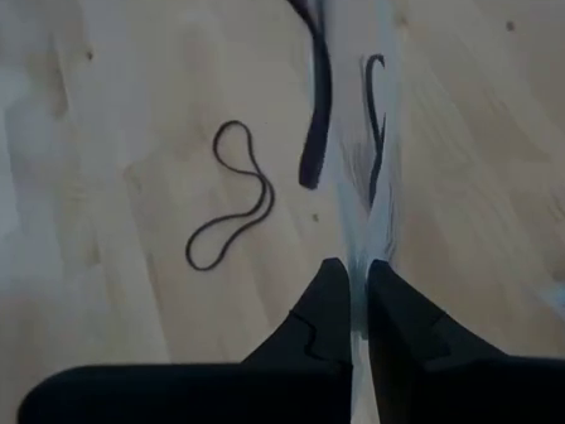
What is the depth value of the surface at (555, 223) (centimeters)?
It's 22.0 cm away.
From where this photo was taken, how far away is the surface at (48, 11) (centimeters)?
Maybe 44.5 cm.
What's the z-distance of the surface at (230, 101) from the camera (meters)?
0.328 m, roughly.
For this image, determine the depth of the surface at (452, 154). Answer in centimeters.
The camera is 25.1 cm from the surface at (452, 154).
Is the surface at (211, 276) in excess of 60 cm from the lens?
Nope
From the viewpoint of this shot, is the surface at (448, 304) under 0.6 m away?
Yep
